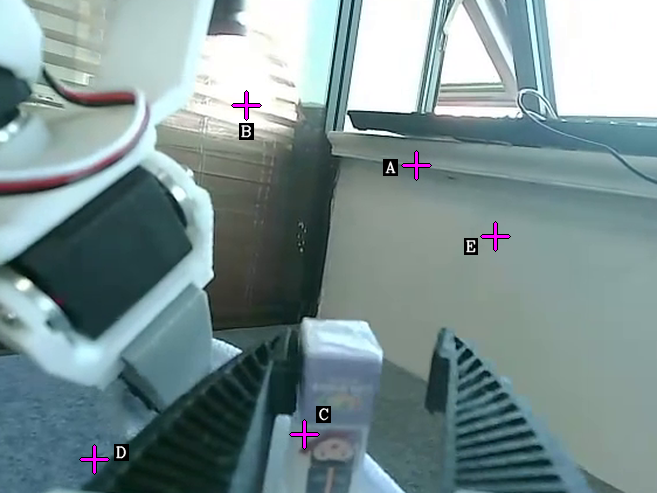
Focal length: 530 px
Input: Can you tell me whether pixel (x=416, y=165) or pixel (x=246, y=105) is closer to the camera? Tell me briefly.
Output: Pixel (x=416, y=165), by the look of it.
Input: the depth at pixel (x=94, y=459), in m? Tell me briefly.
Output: Roughly 0.395 m.
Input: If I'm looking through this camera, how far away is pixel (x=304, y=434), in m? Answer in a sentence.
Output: It's about 0.121 m away.
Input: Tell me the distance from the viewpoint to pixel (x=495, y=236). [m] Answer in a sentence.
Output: Its depth is about 0.542 m.
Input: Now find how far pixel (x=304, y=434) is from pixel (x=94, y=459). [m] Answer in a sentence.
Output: It comes to 0.341 m.
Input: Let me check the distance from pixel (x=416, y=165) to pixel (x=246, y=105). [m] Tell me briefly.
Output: ~0.247 m
